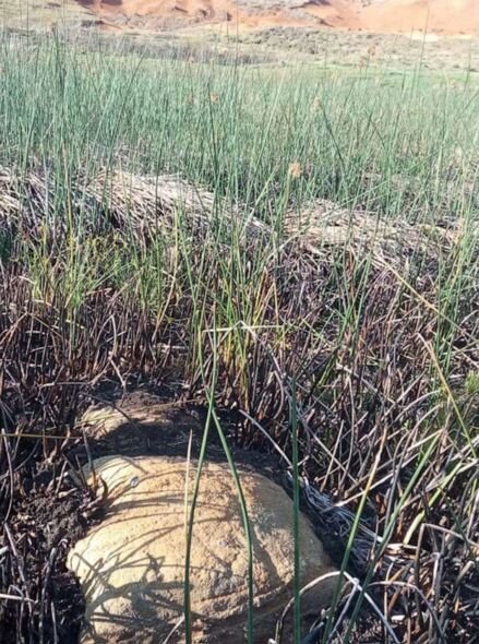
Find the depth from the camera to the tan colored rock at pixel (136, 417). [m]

approximately 2.8 m

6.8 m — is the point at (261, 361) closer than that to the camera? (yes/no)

yes

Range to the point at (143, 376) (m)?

approximately 3.0 m

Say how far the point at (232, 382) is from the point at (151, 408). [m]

approximately 0.2 m

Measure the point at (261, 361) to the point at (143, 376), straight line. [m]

approximately 0.4 m

